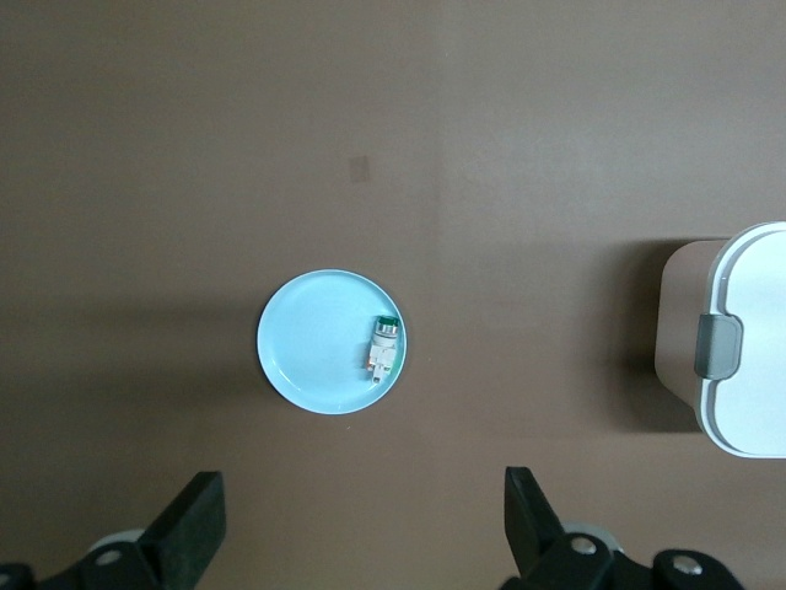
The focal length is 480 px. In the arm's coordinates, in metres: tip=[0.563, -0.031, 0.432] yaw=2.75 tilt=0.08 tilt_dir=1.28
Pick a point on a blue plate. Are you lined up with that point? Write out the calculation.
Blue plate: pixel (317, 320)
Where the gripper would land: (386, 293)
Error right in the picture ≈ -0.088 m
Error up in the picture ≈ -0.033 m
Picture right, in the arm's axes = (cos(yaw), sin(yaw)) = (cos(2.75), sin(2.75)) = (-0.924, 0.382)
Picture up, in the arm's axes = (-sin(yaw), cos(yaw)) = (-0.382, -0.924)
Move = error right × picture right + error up × picture up = -0.088 × (-0.924, 0.382) + (-0.033) × (-0.382, -0.924) = (0.094, -0.003) m
New position = tip + move = (0.563, -0.031) + (0.094, -0.003) = (0.657, -0.034) m
Distance to move = √(0.094² + (-0.003)²) = 0.094 m
Lined up (within 0.02 m)? 0.094 ≥ 0.02, so no
